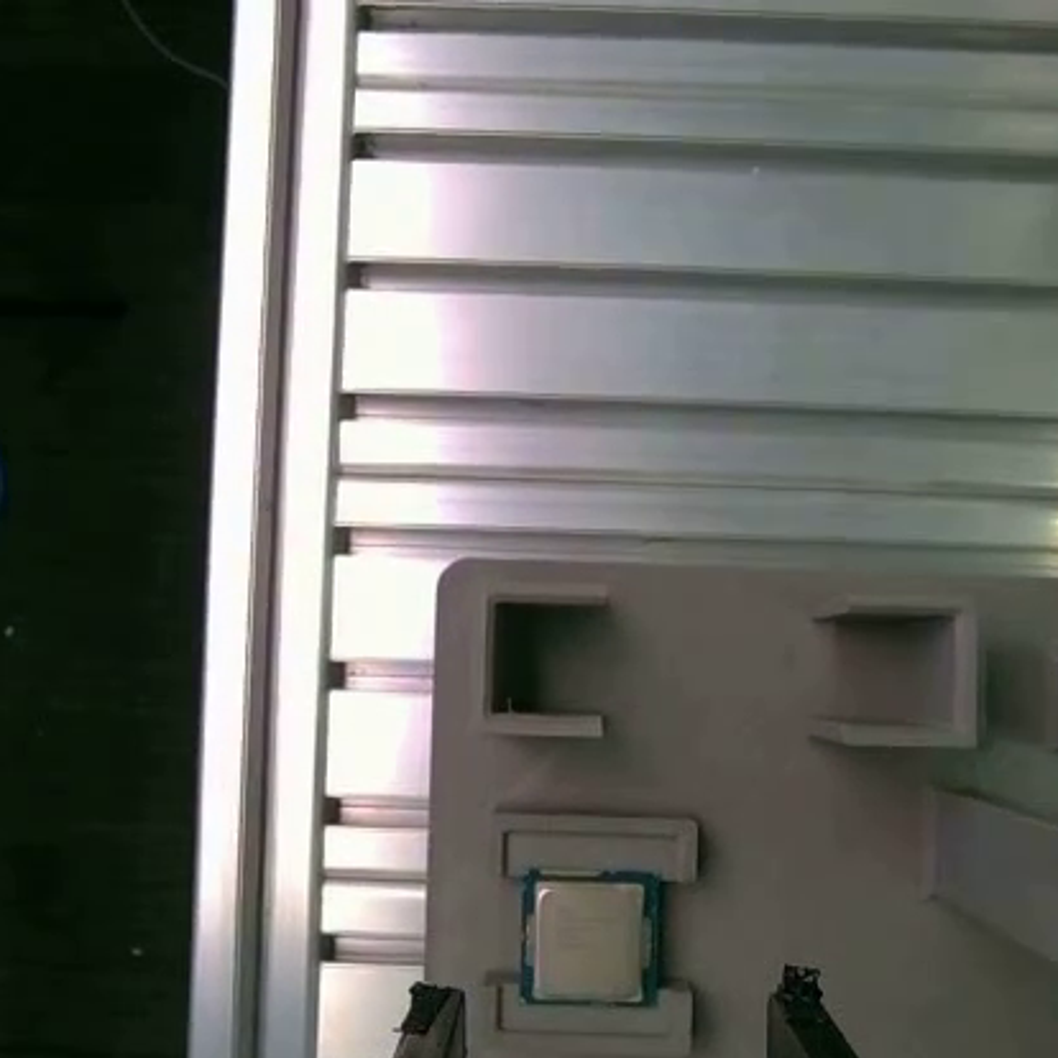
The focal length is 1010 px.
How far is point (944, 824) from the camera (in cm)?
27.9
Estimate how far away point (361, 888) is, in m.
0.297
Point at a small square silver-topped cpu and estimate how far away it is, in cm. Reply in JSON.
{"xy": [591, 926], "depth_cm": 27.4}
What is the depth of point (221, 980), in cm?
29.5
